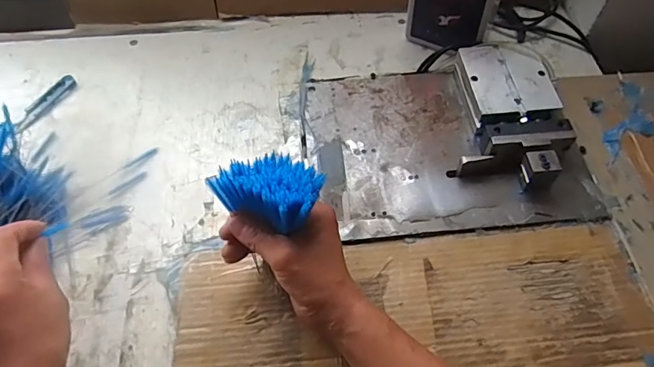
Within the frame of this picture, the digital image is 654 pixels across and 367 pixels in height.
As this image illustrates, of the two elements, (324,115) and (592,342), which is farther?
(324,115)

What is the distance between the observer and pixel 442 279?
1.553ft

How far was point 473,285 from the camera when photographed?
0.469m

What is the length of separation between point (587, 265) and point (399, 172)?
213 millimetres

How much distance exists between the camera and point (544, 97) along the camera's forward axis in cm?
53.0

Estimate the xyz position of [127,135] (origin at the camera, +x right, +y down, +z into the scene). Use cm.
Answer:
(-24.7, -6.1, 58.7)

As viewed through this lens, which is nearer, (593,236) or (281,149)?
(593,236)

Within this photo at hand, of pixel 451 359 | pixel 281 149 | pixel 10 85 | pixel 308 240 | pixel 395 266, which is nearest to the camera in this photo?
pixel 308 240

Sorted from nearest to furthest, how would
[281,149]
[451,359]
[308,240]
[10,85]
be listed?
[308,240] → [451,359] → [281,149] → [10,85]

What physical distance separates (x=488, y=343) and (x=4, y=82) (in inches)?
27.03

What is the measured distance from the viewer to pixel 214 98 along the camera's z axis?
618 millimetres

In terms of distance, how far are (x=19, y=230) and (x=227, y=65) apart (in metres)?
0.353

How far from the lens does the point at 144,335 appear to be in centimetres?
46.0

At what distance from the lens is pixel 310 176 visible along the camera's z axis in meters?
0.373

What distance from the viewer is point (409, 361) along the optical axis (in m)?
0.371

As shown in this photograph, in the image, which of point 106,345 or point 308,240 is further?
point 106,345

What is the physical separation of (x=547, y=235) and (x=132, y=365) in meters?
0.424

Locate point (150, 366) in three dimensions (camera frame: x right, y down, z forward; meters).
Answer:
(-0.159, 0.164, 0.445)

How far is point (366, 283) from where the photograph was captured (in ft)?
1.557

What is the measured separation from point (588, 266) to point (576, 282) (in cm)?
2.4

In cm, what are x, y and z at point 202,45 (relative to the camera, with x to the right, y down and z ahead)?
(-17.9, -20.2, 67.3)

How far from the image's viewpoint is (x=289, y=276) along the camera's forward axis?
0.383 meters

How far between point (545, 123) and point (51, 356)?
0.509 m
